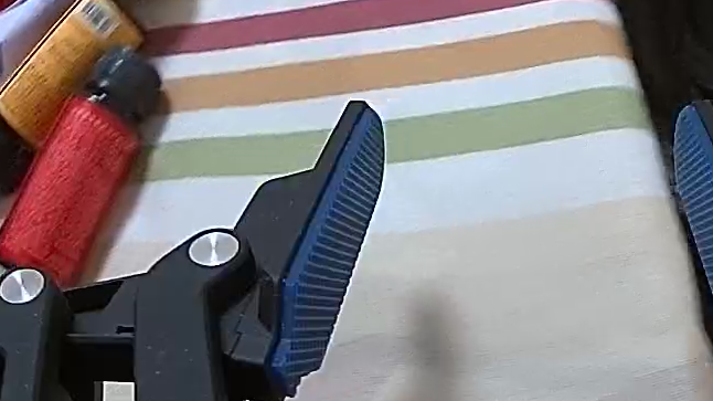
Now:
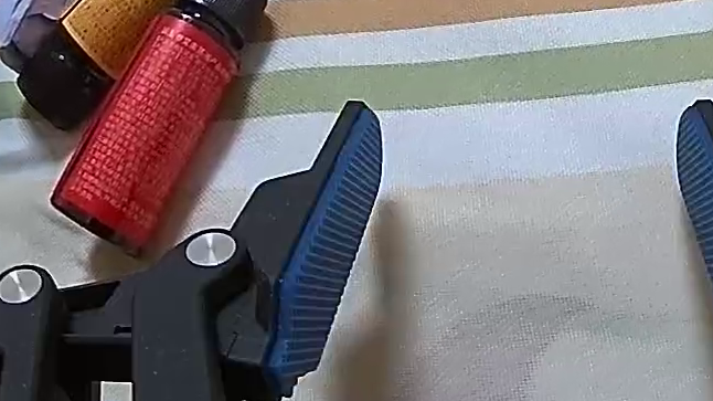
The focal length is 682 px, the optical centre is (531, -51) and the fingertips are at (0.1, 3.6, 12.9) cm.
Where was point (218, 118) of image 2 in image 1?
[125, 182]
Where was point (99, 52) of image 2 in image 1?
[26, 127]
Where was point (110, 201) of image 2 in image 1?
[34, 254]
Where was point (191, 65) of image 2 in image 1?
[96, 139]
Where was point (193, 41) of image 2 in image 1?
[98, 118]
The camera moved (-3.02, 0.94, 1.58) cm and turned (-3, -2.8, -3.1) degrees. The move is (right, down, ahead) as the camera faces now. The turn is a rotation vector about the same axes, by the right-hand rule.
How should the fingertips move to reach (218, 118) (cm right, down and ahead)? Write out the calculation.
Match in image 1: (125, 182)
Lens distortion: too large to triangulate
Estimated depth ≈ 14.0 cm
Right of the camera ≈ -7.1 cm
Down from the camera ≈ 3.8 cm
Offset = (right, down, depth) - fingertips = (-7.1, 3.8, 14.0) - (0.1, 3.6, 12.9) = (-7.2, 0.2, 1.1) cm
Between the fingers? no
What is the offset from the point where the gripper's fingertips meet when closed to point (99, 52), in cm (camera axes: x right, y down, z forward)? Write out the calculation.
Match in image 1: (26, 127)
Lens distortion: too large to triangulate
Estimated depth ≈ 13.6 cm
Right of the camera ≈ -10.2 cm
Down from the camera ≈ 2.4 cm
Offset = (right, down, depth) - fingertips = (-10.2, 2.4, 13.6) - (0.1, 3.6, 12.9) = (-10.3, -1.2, 0.7) cm
Between the fingers? no
